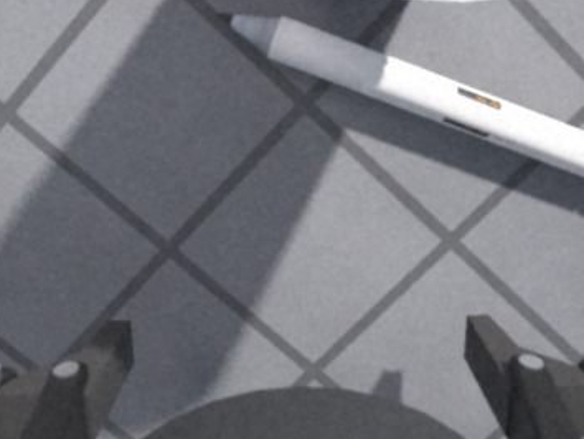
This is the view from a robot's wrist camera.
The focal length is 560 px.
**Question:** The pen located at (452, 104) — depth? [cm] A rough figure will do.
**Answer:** About 13 cm.

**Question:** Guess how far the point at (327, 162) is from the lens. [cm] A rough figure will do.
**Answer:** About 15 cm.

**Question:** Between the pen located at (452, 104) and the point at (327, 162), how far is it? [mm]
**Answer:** About 36 mm.

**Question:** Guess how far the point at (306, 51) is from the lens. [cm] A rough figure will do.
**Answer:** About 13 cm.

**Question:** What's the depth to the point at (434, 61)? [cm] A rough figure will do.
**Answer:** About 14 cm.

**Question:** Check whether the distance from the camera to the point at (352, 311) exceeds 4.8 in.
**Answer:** Yep.

